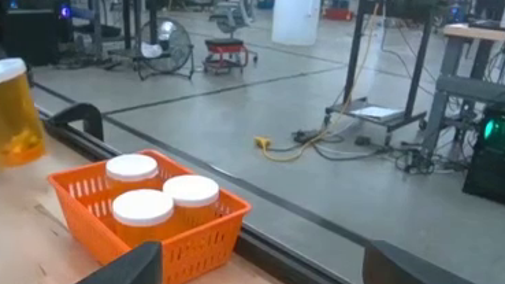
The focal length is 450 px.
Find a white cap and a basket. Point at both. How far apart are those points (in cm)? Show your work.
White cap: at (143, 207), depth ≈ 32.9 cm
Basket: at (197, 251), depth ≈ 34.2 cm
Difference in the image plane ≈ 5.3 cm
Depth difference = 34.2 − 32.9 = 1.3 cm
Total distance = √(difference in the image plane² + depth difference²) = √(5.3² + 1.3²) = 5.5 cm
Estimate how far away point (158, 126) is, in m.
3.203
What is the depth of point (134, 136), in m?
3.009
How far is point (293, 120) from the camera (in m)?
3.436
